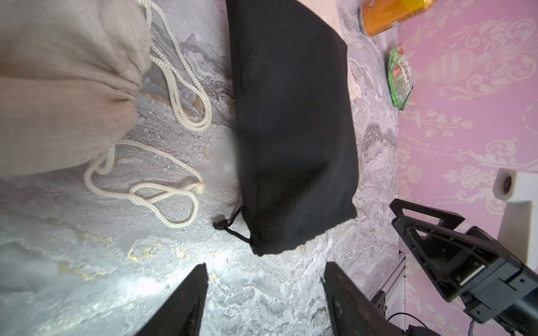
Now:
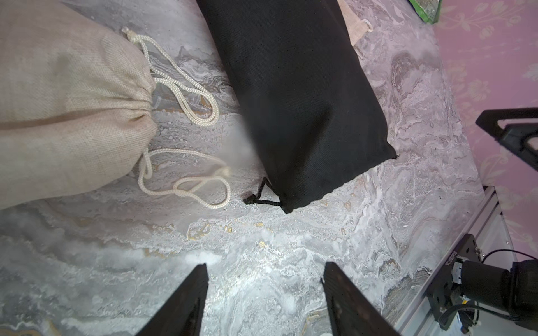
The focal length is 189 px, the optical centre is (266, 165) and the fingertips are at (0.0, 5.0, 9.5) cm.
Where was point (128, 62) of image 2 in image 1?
[129, 30]
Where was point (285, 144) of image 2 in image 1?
[273, 182]
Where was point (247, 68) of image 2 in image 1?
[258, 91]
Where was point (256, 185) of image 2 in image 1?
[226, 210]
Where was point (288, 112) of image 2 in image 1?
[286, 151]
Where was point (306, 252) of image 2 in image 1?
[254, 292]
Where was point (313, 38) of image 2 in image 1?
[327, 91]
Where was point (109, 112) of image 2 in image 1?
[82, 84]
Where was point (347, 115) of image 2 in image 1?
[336, 173]
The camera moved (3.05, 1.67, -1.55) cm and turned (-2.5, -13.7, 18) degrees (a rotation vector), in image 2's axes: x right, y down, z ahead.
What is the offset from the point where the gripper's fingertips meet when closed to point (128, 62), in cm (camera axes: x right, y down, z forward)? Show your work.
Same point in image 1: (129, 30)
Lens distortion: small
Corrected for the turn = (129, 30) rotated by (2.5, 13.7, -18) degrees = (156, 75)
Disparity in x = 156 - 128 = 28 px
Pixels from centre = 156 - 266 = -110 px
Depth = (focal length · move right - pixels from centre · move ahead) / disparity = (189 · 3.05 - (-110) · (-1.55)) / 28 = (576.45 - 170.5) / 28 = 405.95 / 28 = 14.5 cm
Right of the camera ≈ -10.6 cm
Down from the camera ≈ -7.4 cm
Offset = (right, down, depth) - fingertips = (-10.6, -7.4, 14.5) - (0.0, 5.0, 9.5) = (-10.6, -12.4, 5.0) cm
Between the fingers? no
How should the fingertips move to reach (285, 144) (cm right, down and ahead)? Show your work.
Same point in image 1: (273, 182)
Lens distortion: small
Corrected for the turn = (273, 182) rotated by (2.5, 13.7, -18) degrees = (323, 164)
Disparity in x = 323 - 285 = 38 px
Pixels from centre = 323 - 266 = 57 px
Depth = (focal length · move right - pixels from centre · move ahead) / disparity = (189 · 3.05 - 57 · (-1.55)) / 38 = (576.45 - (-88.35)) / 38 = 664.8 / 38 = 17.5 cm
Right of the camera ≈ 1.7 cm
Down from the camera ≈ -1.8 cm
Offset = (right, down, depth) - fingertips = (1.7, -1.8, 17.5) - (0.0, 5.0, 9.5) = (1.7, -6.8, 8.0) cm
Between the fingers? no
